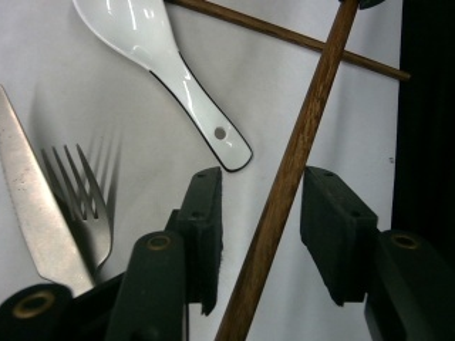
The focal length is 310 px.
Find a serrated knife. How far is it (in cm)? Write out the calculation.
Location: (24, 192)
Edges: (12, 201), (48, 185)
Size in pixels = sqrt((48 - 12)^2 + (201 - 185)^2) = 39 px
Actual size: about 1.8 cm
Distance from the camera = focal length * actual size / size in pixels = 310 * 1.8 / 39 = 14.3 cm
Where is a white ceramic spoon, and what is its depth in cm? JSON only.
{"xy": [162, 64], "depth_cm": 16.5}
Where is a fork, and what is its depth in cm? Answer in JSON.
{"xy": [88, 206], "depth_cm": 16.0}
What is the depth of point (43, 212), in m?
0.147
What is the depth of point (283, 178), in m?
0.080
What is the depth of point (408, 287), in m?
0.055
